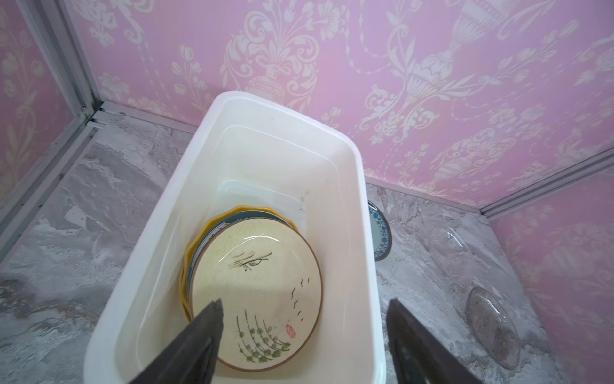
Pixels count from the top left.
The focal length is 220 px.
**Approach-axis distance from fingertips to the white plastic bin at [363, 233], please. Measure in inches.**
About 6.1 in along the axis.

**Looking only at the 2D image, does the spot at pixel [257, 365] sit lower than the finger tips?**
Yes.

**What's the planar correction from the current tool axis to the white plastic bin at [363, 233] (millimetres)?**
The gripper should go 74 mm to the right and 80 mm down.

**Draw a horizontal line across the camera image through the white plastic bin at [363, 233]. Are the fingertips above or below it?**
The fingertips appear below the white plastic bin at [363, 233] in the camera image.

